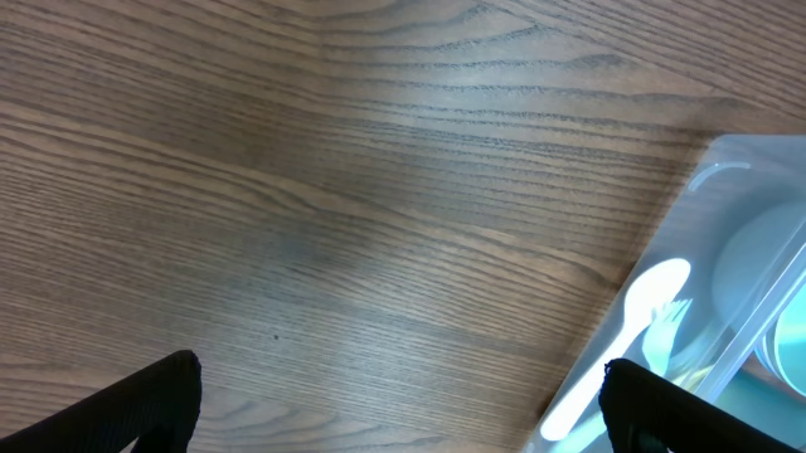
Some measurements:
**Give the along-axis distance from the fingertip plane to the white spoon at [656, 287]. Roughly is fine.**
15 cm

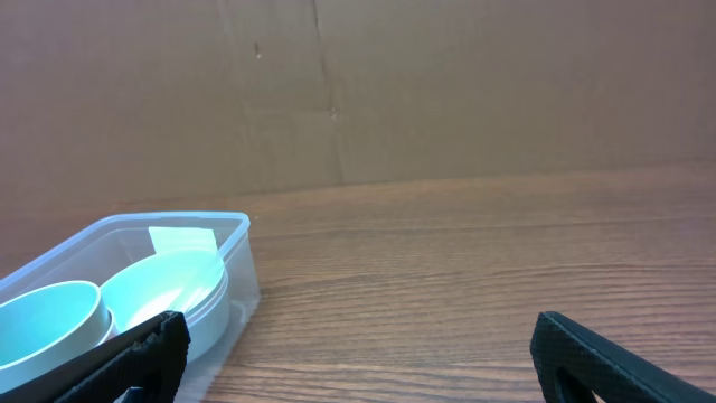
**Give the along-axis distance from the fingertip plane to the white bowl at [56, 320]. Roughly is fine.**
12 cm

